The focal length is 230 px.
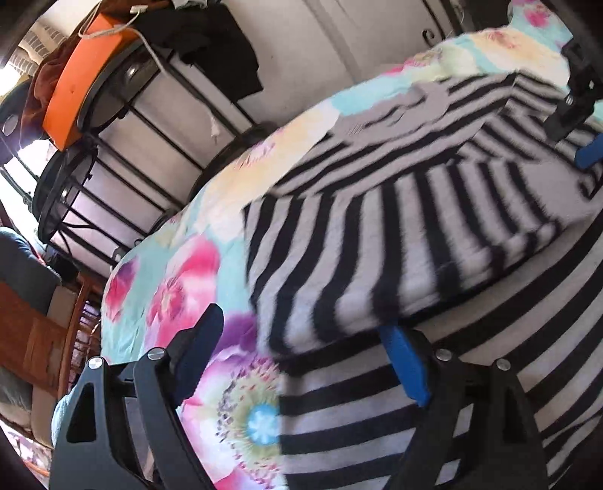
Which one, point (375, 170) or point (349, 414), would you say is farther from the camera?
point (375, 170)

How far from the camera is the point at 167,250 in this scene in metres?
0.349

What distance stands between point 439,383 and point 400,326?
0.038 metres

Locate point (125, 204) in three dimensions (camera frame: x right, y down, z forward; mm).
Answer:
(-723, -178, 756)

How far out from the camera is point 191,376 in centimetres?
7.1

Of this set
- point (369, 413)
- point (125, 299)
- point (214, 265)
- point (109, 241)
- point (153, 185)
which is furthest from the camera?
point (109, 241)

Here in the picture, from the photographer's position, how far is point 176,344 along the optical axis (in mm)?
75

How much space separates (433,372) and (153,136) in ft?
2.974

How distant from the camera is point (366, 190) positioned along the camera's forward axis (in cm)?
17.2

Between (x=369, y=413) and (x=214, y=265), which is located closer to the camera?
(x=369, y=413)

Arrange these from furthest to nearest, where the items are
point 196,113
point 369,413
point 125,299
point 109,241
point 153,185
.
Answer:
point 109,241 > point 196,113 > point 153,185 > point 125,299 > point 369,413

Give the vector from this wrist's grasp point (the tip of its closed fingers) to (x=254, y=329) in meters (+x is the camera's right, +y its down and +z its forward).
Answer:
(-0.035, 0.030, 0.041)

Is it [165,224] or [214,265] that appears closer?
[214,265]

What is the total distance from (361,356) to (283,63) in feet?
2.520

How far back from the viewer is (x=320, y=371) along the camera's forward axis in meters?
0.123

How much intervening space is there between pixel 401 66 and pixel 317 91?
463 mm

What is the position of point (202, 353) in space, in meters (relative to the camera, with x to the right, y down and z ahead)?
(-0.040, 0.044, 0.083)

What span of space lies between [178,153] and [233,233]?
25.91 inches

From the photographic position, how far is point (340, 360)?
0.121 meters

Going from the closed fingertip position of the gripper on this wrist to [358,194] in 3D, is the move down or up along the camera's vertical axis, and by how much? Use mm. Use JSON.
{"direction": "up", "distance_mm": 76}

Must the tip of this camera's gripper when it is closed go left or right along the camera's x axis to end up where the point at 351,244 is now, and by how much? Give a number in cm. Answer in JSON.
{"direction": "right", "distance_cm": 3.2}

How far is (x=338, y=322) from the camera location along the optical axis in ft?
0.348

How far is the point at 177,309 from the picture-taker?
9.22 inches

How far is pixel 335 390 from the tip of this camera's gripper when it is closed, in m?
0.054

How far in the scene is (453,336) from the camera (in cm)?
9.6

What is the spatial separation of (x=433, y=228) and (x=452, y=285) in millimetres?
36

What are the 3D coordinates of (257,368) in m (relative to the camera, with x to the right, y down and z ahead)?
(-0.029, 0.087, 0.149)
